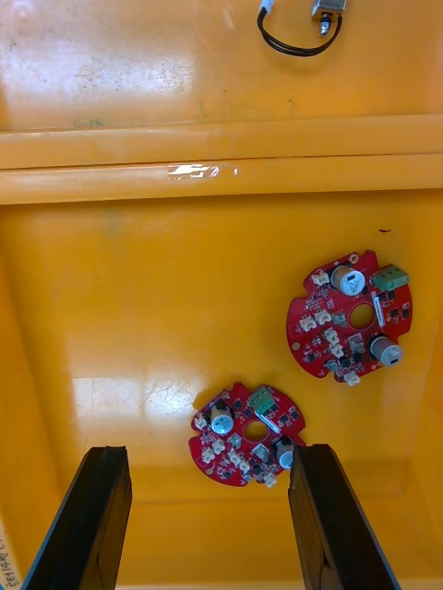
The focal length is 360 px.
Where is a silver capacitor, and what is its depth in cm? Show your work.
Location: (388, 353)
Edges: (378, 359), (393, 343)
Span in the image = sqrt((393 - 378)^2 + (359 - 343)^2) = 22 px
Real span: about 1.4 cm
Distance from the camera = focal length * real span / span in the image = 360 * 1.4 / 22 = 22.9 cm
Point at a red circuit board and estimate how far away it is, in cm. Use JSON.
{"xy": [288, 418], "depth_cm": 28.3}
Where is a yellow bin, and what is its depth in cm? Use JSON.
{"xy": [106, 304], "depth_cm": 25.5}
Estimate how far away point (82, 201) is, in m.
0.17
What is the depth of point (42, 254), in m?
0.24
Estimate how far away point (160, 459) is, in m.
0.30
